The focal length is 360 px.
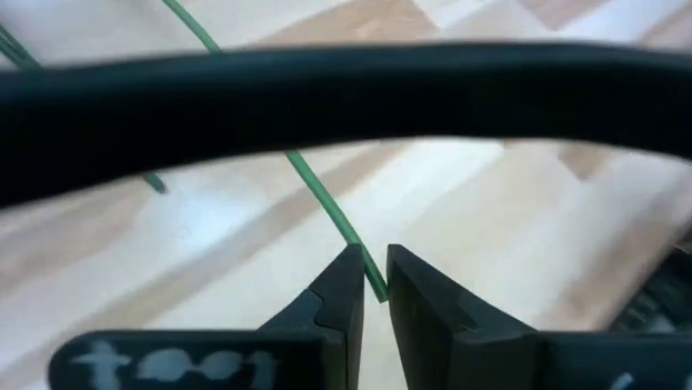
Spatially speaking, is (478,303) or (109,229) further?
(109,229)

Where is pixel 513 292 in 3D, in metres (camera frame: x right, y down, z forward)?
(0.085, 0.050, 0.181)

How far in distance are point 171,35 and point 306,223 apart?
0.451ft

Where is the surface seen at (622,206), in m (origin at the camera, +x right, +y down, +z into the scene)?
(0.163, 0.007, 0.209)

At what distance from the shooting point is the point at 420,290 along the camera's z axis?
73 mm

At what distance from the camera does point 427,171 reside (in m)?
0.199

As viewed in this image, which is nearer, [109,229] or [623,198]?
[109,229]

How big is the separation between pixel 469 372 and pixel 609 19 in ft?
1.056

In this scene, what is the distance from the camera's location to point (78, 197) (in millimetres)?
168

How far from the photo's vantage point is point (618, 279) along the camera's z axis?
0.191 meters

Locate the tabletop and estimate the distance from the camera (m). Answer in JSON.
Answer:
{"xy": [511, 251], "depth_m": 0.189}

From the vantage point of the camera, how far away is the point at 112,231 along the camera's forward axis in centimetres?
16.5

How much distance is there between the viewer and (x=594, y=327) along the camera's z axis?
180mm

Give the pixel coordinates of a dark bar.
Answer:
(344, 101)

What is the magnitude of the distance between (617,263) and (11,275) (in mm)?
295

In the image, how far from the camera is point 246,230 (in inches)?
6.83

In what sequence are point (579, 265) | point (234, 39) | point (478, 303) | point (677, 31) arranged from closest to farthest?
1. point (478, 303)
2. point (579, 265)
3. point (234, 39)
4. point (677, 31)

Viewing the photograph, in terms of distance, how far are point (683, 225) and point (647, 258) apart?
0.037 metres

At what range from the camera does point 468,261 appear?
0.184 metres
